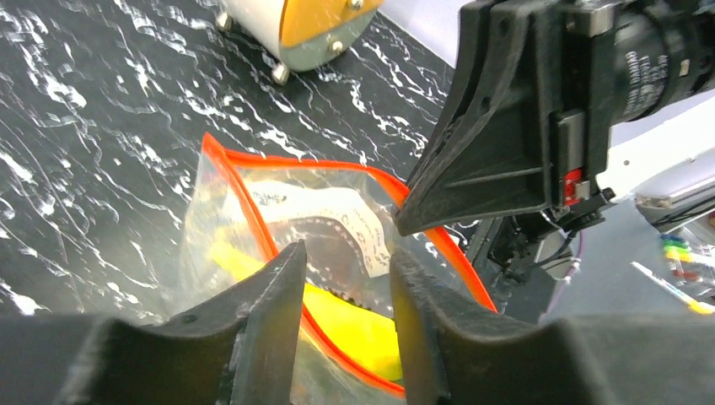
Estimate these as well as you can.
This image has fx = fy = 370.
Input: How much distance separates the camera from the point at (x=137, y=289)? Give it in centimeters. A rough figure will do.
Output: Its depth is about 36 centimeters.
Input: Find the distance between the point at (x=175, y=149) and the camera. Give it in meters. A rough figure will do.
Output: Roughly 0.45 meters.
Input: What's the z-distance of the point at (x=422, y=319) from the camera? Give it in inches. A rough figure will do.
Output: It's 3 inches away.
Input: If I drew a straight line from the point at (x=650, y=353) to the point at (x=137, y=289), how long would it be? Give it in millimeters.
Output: 416 millimeters
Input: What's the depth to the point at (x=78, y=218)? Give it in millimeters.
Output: 375 millimeters.
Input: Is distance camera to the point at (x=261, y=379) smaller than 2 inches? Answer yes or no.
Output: no
